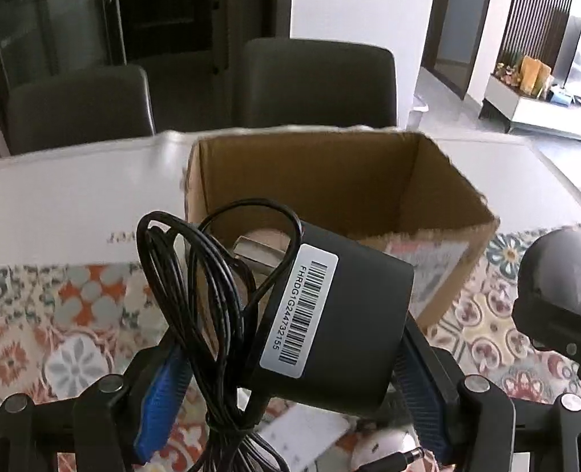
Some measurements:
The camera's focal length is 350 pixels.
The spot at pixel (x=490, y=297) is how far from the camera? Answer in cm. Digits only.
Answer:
38.2
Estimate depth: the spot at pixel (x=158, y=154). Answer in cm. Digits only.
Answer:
55.6
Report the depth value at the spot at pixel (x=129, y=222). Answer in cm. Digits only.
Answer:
44.2
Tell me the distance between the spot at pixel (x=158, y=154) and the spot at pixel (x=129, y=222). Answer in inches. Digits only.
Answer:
6.5
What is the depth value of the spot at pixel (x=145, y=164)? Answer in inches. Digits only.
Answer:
21.2
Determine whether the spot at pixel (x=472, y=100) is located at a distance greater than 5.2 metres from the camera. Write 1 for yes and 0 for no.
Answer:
0
